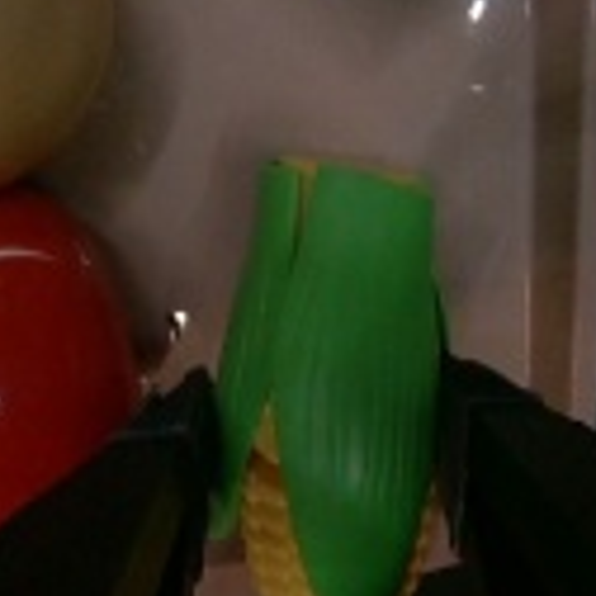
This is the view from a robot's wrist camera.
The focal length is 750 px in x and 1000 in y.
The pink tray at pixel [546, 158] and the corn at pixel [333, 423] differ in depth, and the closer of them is the corn.
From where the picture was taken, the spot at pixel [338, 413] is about 12.2 cm away.
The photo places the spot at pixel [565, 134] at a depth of 14.7 cm.
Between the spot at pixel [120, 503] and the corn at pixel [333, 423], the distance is 4.0 cm.
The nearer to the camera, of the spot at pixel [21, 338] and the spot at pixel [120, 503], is the spot at pixel [120, 503].
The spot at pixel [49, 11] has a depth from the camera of 11.3 cm.
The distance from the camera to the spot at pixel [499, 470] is 10.5 cm.
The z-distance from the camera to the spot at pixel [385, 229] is 12.8 cm.
